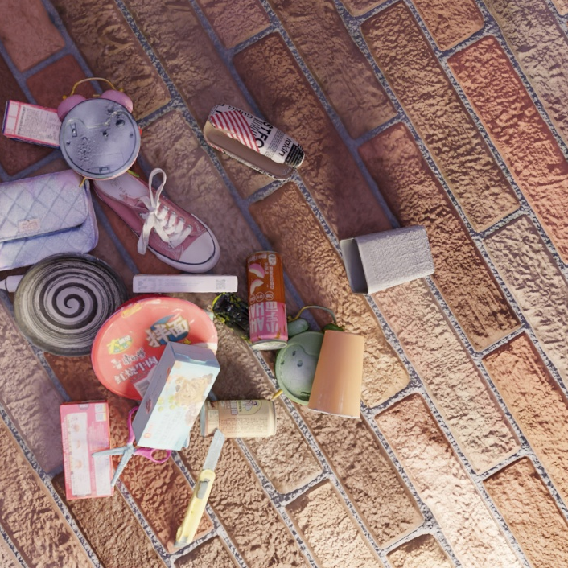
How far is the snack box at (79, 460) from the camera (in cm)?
117.4
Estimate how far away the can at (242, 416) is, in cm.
116.5
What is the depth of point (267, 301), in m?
1.113
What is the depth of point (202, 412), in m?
1.164
